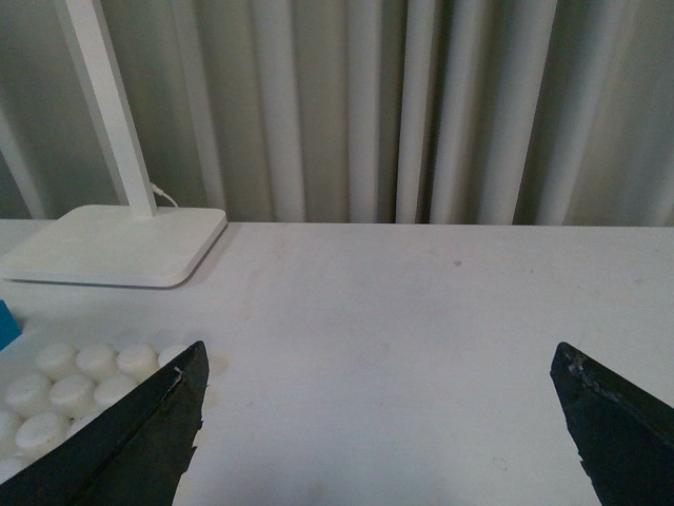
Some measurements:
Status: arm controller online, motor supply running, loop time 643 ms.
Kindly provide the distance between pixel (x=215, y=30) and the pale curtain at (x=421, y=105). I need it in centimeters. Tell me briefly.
26.1 cm

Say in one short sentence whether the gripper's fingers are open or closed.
The gripper's fingers are open, with a wide gap between them.

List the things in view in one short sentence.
A white table holds a white stand with a flat base, a group of round white objects and part of a blue item, with a curtain behind and two dark gripper fingers in front.

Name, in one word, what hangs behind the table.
Curtain

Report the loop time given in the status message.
643 ms

